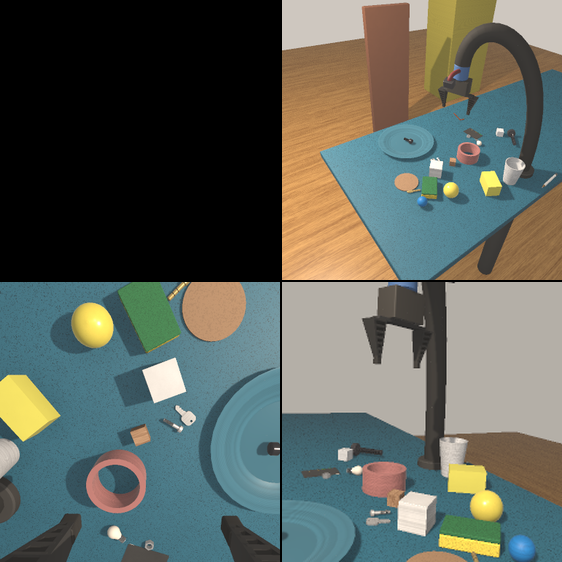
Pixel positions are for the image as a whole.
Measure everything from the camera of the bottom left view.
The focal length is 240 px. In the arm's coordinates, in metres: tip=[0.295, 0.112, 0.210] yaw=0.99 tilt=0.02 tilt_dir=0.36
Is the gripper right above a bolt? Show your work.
Bolt: pixel (173, 425)
Going straight down, the gripper lands at: (150, 428)
Gap right in the image ≈ 0.039 m
Gap up in the image ≈ 0.008 m
Image right, in the arm's axes = (cos(yaw), sin(yaw)) = (cos(0.99), sin(0.99)) = (0.549, 0.836)
Image up, in the arm's axes = (-sin(yaw), cos(yaw)) = (-0.836, 0.549)
Move = gap right × image right + gap up × image up = 0.039 × (0.549, 0.836) + 0.008 × (-0.836, 0.549) = (0.015, 0.037) m
Goal = tip + move = (0.295, 0.112) + (0.015, 0.037) = (0.310, 0.149) m
Length of the move = √(0.015² + 0.037²) = 0.040 m
Lined up (within 0.02 m)? 0.040 ≥ 0.02, so no
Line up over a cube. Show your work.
Cube: pixel (140, 434)
Going straight down, the gripper lands at: (150, 428)
Gap right in the image ≈ -0.015 m
Gap up in the image ≈ -0.005 m
Image right, in the arm's axes = (cos(yaw), sin(yaw)) = (cos(0.99), sin(0.99)) = (0.549, 0.836)
Image up, in the arm's axes = (-sin(yaw), cos(yaw)) = (-0.836, 0.549)
Move = gap right × image right + gap up × image up = -0.015 × (0.549, 0.836) + (-0.005) × (-0.836, 0.549) = (-0.004, -0.015) m
Goal = tip + move = (0.295, 0.112) + (-0.004, -0.015) = (0.291, 0.097) m
Length of the move = √((-0.004)² + (-0.015)²) = 0.016 m
Lined up already (within 0.02 m)? 0.016 < 0.02, so yes
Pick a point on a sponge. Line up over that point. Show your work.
Sponge: pixel (149, 312)
Going straight down, the gripper lands at: (150, 428)
Gap right in the image ≈ -0.002 m
Gap up in the image ≈ 0.171 m
Image right, in the arm's axes = (cos(yaw), sin(yaw)) = (cos(0.99), sin(0.99)) = (0.549, 0.836)
Image up, in the arm's axes = (-sin(yaw), cos(yaw)) = (-0.836, 0.549)
Move = gap right × image right + gap up × image up = -0.002 × (0.549, 0.836) + 0.171 × (-0.836, 0.549) = (-0.144, 0.092) m
Goal = tip + move = (0.295, 0.112) + (-0.144, 0.092) = (0.151, 0.204) m
Length of the move = √((-0.144)² + 0.092²) = 0.171 m
Lined up already (within 0.02 m)? 0.171 ≥ 0.02, so no
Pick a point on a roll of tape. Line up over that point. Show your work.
Roll of tape: pixel (112, 498)
Going straight down, the gripper lands at: (150, 428)
Gap right in the image ≈ -0.064 m
Gap up in the image ≈ -0.121 m
Image right, in the arm's axes = (cos(yaw), sin(yaw)) = (cos(0.99), sin(0.99)) = (0.549, 0.836)
Image up, in the arm's axes = (-sin(yaw), cos(yaw)) = (-0.836, 0.549)
Move = gap right × image right + gap up × image up = -0.064 × (0.549, 0.836) + (-0.121) × (-0.836, 0.549) = (0.066, -0.120) m
Goal = tip + move = (0.295, 0.112) + (0.066, -0.120) = (0.361, -0.008) m
Length of the move = √(0.066² + (-0.120)²) = 0.137 m
Lined up already (within 0.02 m)? 0.137 ≥ 0.02, so no
